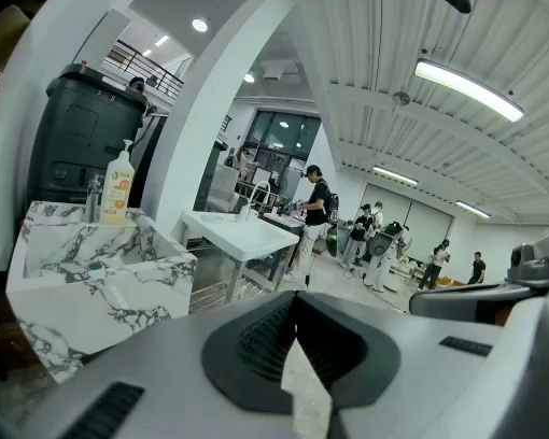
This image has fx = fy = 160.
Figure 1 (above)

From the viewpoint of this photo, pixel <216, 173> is 2.10 metres away.
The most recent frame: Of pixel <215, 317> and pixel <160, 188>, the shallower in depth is pixel <215, 317>.
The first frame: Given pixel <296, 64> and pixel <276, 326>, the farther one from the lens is pixel <296, 64>.
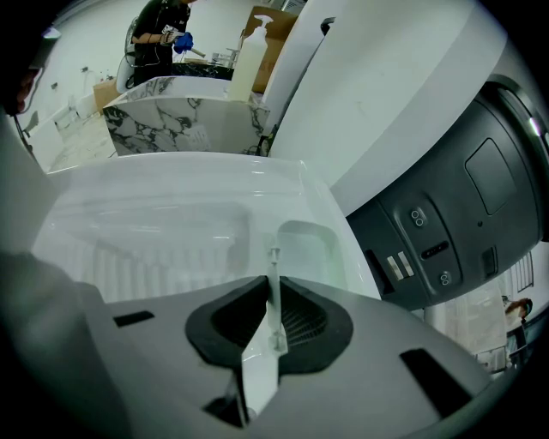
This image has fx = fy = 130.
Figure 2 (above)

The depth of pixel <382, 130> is 0.10 metres.
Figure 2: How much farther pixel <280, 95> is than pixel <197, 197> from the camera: 0.62 metres.
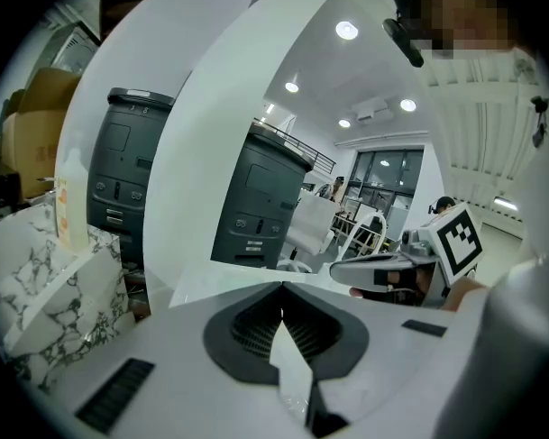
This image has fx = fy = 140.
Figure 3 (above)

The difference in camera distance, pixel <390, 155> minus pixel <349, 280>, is 4.07 metres.
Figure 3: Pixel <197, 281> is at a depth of 0.31 metres.
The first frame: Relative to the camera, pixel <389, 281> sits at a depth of 3.22 metres.
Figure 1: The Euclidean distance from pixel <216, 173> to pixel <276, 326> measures 2.27 metres.
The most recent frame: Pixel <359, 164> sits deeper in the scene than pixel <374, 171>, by 0.83 metres.
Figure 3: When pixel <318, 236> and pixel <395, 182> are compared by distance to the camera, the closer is pixel <318, 236>.
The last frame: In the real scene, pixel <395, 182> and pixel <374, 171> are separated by 1.21 metres, point to point.
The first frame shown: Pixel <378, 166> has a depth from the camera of 3.48 metres.
